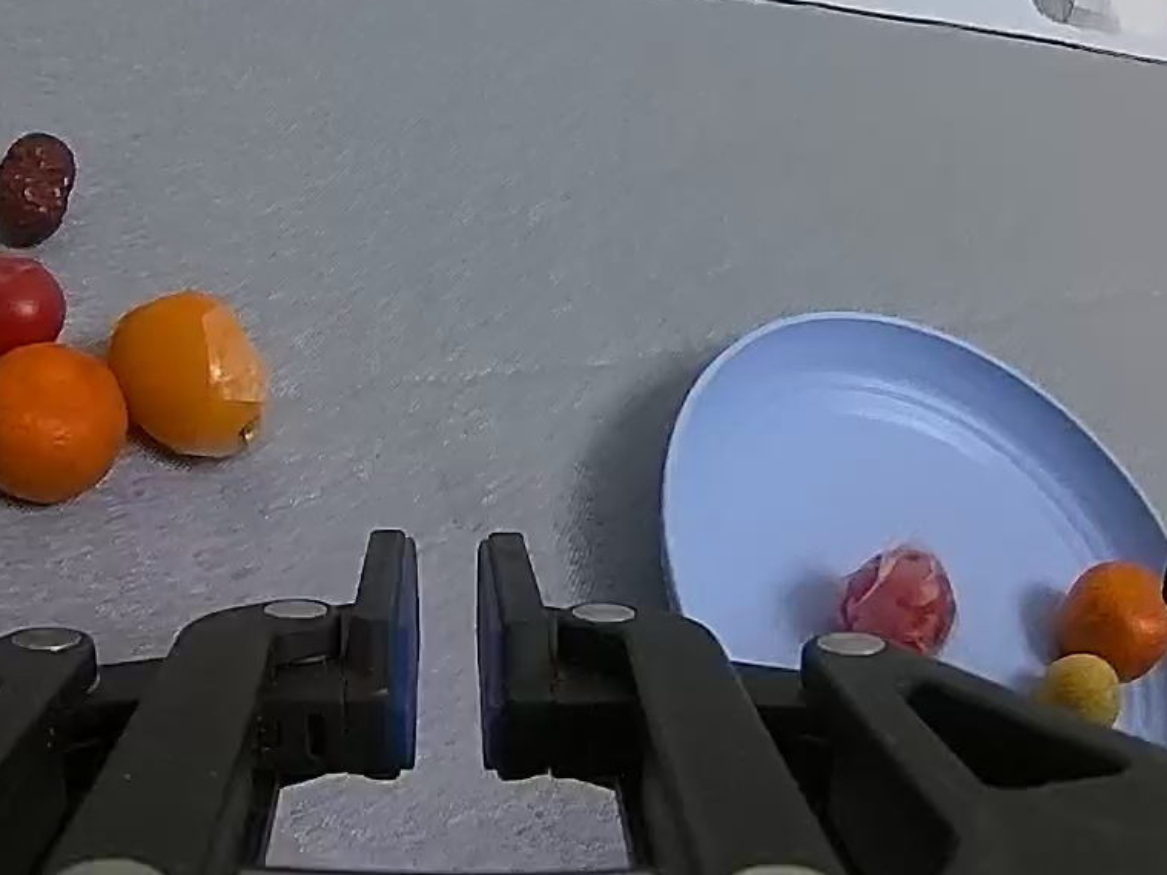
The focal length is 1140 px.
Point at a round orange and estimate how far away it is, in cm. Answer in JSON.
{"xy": [46, 416], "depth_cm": 24.0}
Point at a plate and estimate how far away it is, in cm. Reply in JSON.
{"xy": [823, 444], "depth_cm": 33.6}
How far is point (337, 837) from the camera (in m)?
0.22
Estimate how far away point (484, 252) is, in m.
0.36
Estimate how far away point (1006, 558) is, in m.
0.33
